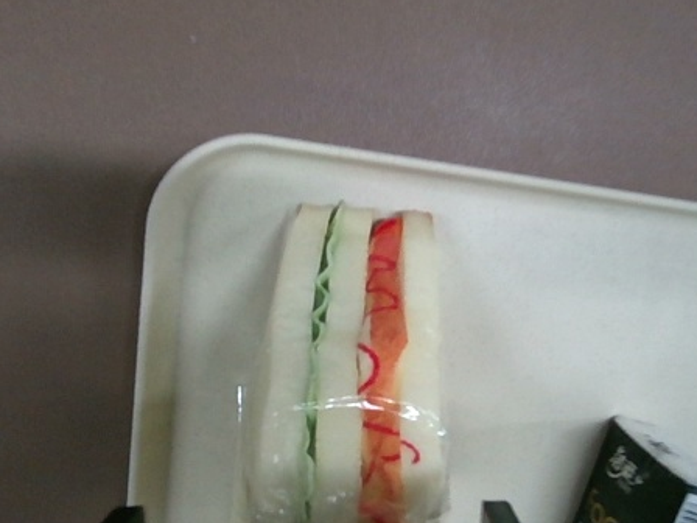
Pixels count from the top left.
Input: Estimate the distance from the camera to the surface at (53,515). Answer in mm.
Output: roughly 228 millimeters
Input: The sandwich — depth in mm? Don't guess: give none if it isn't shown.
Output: roughly 148 millimeters
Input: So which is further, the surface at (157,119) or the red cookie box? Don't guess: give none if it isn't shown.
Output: none
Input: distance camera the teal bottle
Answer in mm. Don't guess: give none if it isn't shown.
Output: none
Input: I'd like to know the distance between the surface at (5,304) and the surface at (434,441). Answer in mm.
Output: roughly 156 millimeters
